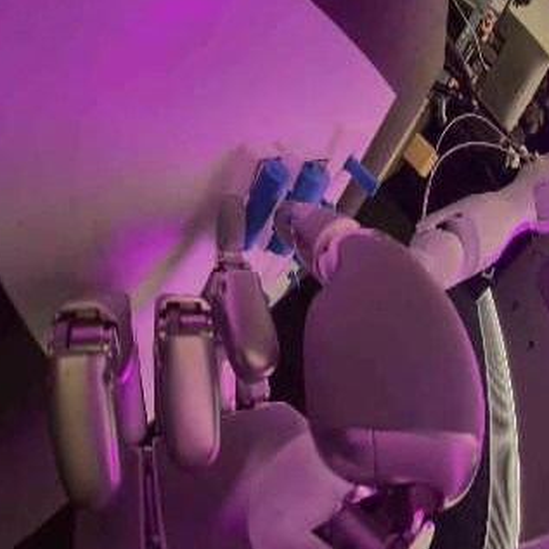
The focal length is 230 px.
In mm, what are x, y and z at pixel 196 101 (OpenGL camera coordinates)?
(-28, 51, -74)

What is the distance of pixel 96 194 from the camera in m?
0.063

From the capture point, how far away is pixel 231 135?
3.91 inches

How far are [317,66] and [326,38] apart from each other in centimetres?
1.4

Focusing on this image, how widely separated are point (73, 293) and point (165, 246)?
47mm

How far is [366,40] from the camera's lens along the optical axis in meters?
0.129

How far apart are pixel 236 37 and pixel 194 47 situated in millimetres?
18

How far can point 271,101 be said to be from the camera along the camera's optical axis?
104 mm

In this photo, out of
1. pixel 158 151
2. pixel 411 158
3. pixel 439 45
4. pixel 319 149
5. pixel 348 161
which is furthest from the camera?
pixel 411 158

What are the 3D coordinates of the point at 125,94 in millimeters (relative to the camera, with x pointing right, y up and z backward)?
(-44, 42, -53)

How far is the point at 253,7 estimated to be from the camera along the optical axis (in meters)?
0.064

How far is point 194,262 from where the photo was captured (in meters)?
0.138

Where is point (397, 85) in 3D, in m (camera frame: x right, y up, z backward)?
(0.159, 0.194, -0.241)

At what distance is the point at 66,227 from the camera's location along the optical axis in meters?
0.059

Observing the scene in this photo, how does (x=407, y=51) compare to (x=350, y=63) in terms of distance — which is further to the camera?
(x=407, y=51)

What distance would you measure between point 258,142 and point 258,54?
4.0cm

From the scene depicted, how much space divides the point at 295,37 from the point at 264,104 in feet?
0.100

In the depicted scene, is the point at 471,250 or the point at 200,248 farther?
the point at 471,250

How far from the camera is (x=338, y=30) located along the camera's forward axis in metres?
0.104

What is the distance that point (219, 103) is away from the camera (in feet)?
0.271

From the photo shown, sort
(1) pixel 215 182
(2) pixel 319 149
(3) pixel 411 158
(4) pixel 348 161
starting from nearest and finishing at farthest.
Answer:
(1) pixel 215 182, (2) pixel 319 149, (4) pixel 348 161, (3) pixel 411 158

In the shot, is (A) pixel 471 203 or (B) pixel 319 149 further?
(A) pixel 471 203
